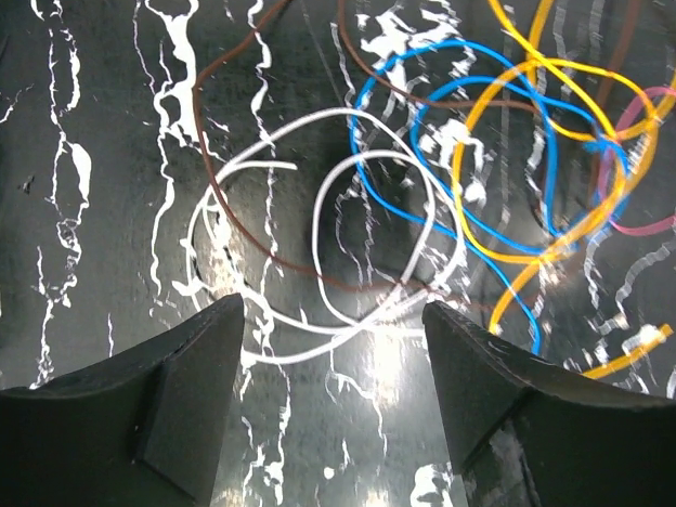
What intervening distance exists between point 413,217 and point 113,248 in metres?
0.154

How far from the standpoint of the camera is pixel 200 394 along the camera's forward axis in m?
0.098

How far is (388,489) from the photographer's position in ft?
0.796

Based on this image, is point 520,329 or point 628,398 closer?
point 628,398

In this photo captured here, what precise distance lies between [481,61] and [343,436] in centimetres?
20.7

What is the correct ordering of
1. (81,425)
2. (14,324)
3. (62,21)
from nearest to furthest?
1. (81,425)
2. (62,21)
3. (14,324)

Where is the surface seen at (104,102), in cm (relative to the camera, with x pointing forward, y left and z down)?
(20.2, 11.2, -7.2)

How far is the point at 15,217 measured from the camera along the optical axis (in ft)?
0.700

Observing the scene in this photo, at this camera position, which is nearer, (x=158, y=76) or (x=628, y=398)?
(x=628, y=398)

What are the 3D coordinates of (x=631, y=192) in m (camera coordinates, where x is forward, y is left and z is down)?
(0.208, -0.146, -0.031)

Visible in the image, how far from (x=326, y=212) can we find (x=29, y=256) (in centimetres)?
15.5

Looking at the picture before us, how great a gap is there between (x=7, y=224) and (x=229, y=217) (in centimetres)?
11.4

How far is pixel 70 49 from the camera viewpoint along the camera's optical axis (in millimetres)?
197

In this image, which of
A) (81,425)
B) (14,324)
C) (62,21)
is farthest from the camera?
(14,324)

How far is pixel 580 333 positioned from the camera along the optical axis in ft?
0.730

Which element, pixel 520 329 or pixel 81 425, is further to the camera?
pixel 520 329

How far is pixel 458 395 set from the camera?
112 millimetres

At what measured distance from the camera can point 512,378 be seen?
8.2 cm

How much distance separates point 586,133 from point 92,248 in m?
0.253

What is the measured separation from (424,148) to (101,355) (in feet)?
0.662

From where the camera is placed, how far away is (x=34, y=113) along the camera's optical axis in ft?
0.666

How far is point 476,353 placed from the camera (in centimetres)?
9.9

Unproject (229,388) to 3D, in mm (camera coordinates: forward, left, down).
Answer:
(127, 33, 41)
